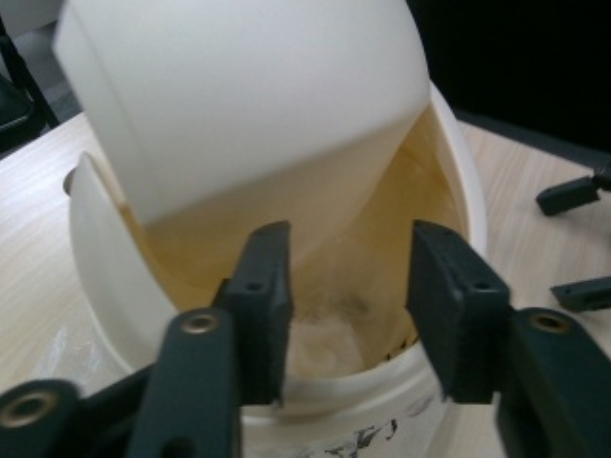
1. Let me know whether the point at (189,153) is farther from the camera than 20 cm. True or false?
false
